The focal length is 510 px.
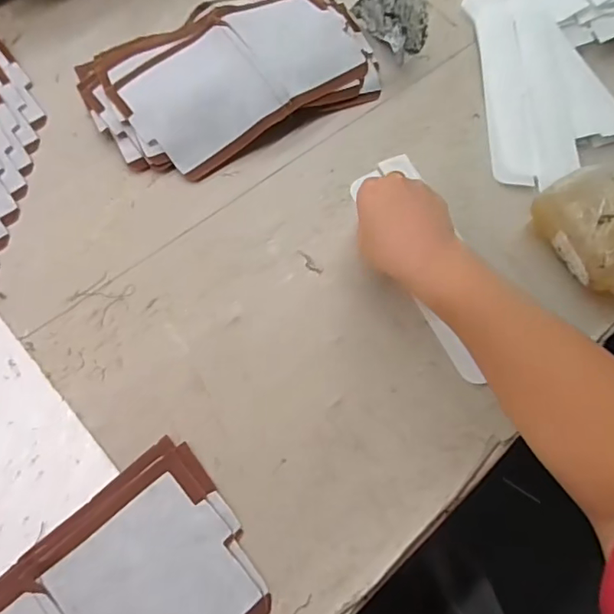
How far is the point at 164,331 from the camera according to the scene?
0.409 meters

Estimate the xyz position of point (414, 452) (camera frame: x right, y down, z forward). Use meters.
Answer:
(0.079, 0.109, 0.386)

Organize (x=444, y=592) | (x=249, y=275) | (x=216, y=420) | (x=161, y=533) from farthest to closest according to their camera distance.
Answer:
(x=444, y=592)
(x=249, y=275)
(x=216, y=420)
(x=161, y=533)

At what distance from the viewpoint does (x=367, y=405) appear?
15.63 inches

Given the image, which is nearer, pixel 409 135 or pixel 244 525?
pixel 244 525

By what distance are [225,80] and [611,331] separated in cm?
40.6

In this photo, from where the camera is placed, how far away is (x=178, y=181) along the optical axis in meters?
0.470

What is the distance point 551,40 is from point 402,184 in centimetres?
32.1

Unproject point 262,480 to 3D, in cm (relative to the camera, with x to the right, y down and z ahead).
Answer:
(-3.4, 12.7, 36.7)

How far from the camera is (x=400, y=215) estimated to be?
1.247 ft

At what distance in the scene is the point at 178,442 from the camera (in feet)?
1.215

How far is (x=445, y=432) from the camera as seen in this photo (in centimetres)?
39.3

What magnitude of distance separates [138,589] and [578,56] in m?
0.652

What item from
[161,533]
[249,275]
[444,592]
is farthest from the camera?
[444,592]

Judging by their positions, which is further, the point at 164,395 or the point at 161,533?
the point at 164,395

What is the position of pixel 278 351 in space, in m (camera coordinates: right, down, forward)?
(-0.024, 0.035, 0.403)

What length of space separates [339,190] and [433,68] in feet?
0.621

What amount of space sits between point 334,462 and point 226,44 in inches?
15.59

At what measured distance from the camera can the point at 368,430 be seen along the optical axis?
15.38 inches

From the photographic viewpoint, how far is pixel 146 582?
331 millimetres

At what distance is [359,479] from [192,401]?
137mm

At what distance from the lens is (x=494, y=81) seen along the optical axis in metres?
0.550

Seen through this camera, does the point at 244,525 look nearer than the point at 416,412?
Yes
